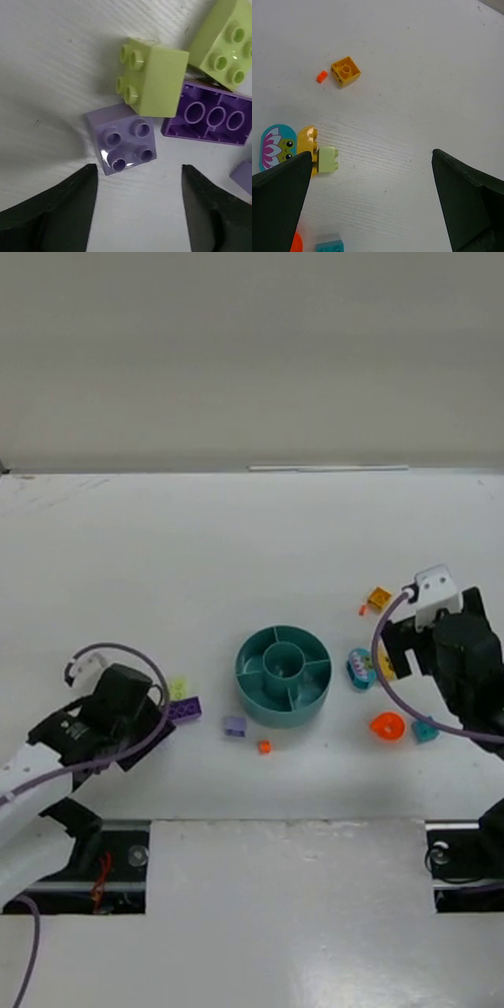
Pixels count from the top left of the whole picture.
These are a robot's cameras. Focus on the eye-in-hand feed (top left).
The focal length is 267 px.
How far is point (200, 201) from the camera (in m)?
0.091
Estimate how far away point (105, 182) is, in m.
0.172
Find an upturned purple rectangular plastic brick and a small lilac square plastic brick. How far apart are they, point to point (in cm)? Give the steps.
Upturned purple rectangular plastic brick: at (213, 118), depth: about 15.9 cm
Small lilac square plastic brick: at (123, 139), depth: about 13.6 cm
Difference in the image plane: about 5.3 cm
Depth difference = 15.9 - 13.6 = 2.3 cm
Distance = sqrt(difference in the image plane^2 + depth difference^2) = sqrt(5.3^2 + 2.3^2) = 5.8 cm
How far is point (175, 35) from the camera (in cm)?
14.5
